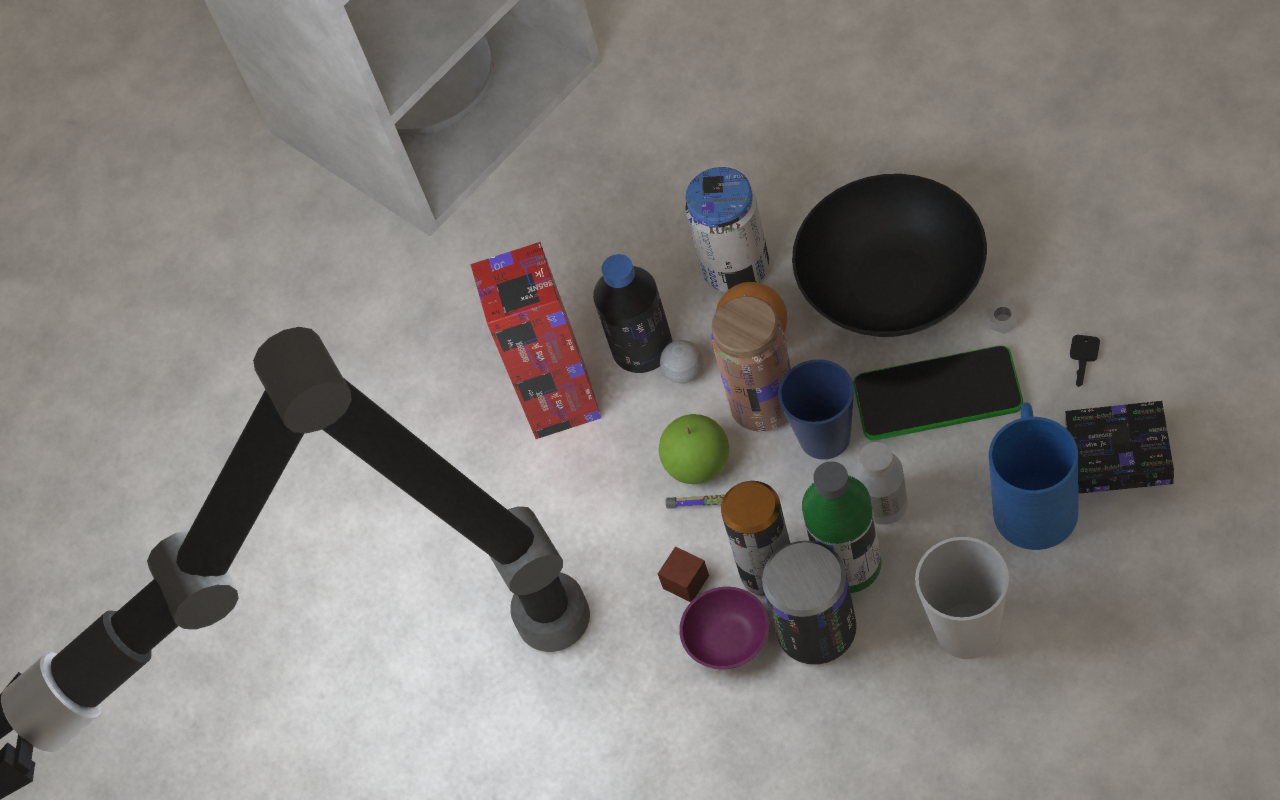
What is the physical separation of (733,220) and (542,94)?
362mm

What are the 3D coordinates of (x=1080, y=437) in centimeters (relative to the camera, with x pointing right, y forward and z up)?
(40.9, 207.8, -3.5)

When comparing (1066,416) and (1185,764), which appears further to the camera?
(1066,416)

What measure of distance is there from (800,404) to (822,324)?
0.391 feet

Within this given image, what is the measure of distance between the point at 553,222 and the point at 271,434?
74.0 centimetres

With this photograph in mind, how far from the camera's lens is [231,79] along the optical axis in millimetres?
2523

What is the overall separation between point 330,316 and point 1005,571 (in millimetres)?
786

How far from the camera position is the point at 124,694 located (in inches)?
84.31

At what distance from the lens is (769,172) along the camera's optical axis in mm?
2328

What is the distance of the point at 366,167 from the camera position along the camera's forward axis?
233.3 centimetres

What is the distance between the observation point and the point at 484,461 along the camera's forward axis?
2207 mm

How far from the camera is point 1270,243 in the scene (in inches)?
85.87

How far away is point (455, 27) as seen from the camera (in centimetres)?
224.9

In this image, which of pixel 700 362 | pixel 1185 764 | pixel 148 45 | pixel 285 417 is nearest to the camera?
pixel 285 417

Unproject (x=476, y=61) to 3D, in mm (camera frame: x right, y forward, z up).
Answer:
(-178, 2436, 368)

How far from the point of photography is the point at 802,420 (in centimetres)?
207.0

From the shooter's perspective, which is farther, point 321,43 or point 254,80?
point 254,80
